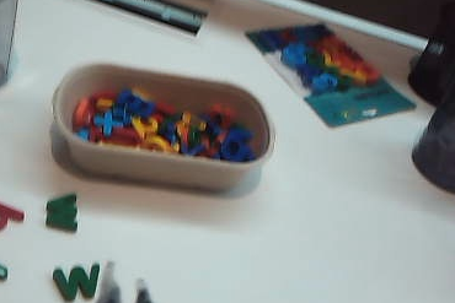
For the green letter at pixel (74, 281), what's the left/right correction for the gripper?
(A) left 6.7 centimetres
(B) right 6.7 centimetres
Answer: (A)
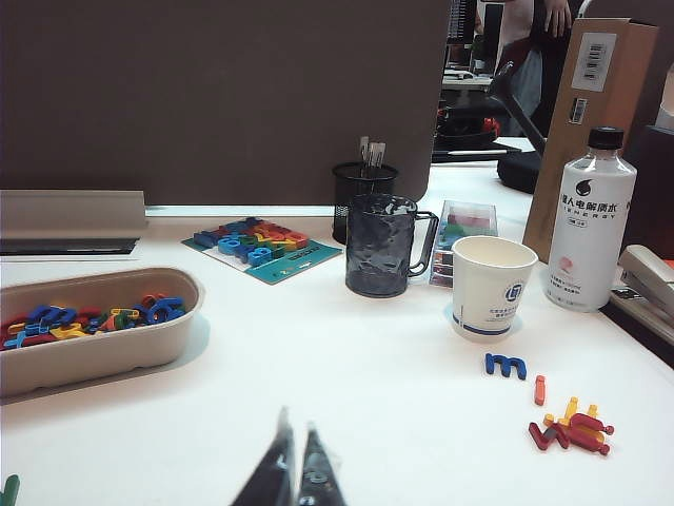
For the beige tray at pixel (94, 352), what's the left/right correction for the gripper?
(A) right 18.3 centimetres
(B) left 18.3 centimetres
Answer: (B)
